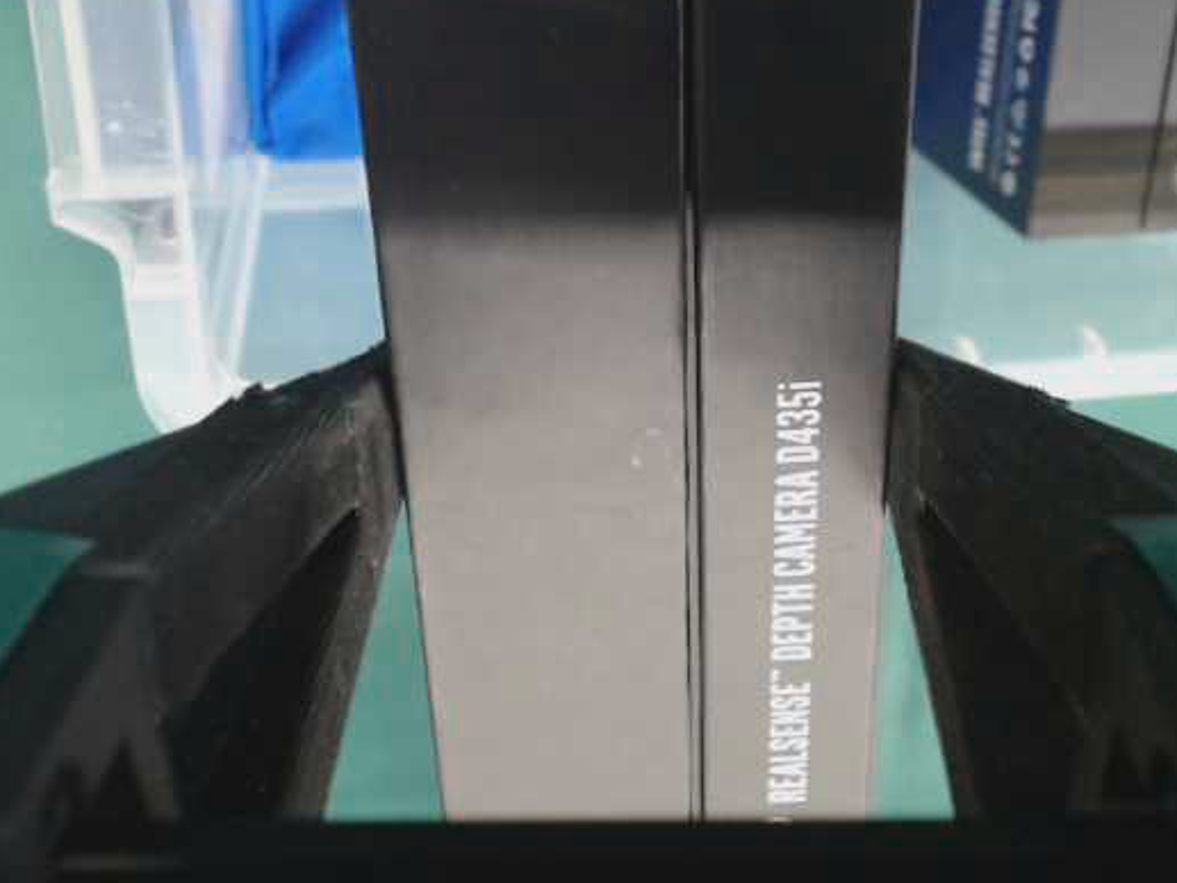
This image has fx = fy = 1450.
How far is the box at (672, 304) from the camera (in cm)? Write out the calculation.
Real size ≈ 5.3 cm
Opposite edges: (385, 304), (893, 304)
Size in the image = 893 − 385 = 508 px
Distance from the camera = focal length × real size / size in the image = 1450 × 5.3 / 508 = 15.1 cm
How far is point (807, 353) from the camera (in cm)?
15.3
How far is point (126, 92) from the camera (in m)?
0.250
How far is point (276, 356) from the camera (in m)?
0.310
